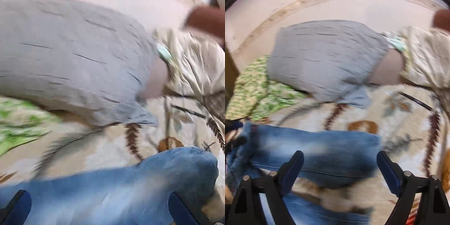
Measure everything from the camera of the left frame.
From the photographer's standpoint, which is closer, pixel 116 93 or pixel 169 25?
pixel 116 93

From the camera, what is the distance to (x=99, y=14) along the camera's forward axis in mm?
427

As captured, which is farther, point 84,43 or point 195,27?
point 195,27

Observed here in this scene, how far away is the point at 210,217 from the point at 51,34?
20.99 inches

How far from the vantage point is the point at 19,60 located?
325 millimetres

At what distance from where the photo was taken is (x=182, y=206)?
8.0 cm

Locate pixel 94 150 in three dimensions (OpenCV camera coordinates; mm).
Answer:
(-41, 85, 358)

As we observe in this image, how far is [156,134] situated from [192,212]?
0.38 meters

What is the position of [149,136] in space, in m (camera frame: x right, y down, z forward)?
(0.099, 0.061, 0.428)

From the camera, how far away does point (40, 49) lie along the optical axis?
34.5 centimetres

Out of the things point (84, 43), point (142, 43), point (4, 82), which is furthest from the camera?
point (142, 43)

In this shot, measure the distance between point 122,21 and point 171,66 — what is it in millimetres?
284

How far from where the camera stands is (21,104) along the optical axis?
35.3 centimetres

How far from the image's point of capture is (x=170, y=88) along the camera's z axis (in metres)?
0.65

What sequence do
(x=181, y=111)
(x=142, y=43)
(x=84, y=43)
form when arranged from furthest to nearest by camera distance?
1. (x=181, y=111)
2. (x=142, y=43)
3. (x=84, y=43)

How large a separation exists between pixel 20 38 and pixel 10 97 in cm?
15.5

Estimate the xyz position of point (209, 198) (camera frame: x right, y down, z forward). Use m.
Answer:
(0.196, 0.154, 0.242)

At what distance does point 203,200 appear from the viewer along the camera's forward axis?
9.43 inches

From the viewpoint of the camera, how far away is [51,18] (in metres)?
0.37

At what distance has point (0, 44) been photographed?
320 millimetres

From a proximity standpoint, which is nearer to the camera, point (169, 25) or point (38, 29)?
point (38, 29)

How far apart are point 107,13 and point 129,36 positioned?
10.0cm

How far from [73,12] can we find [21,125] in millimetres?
347
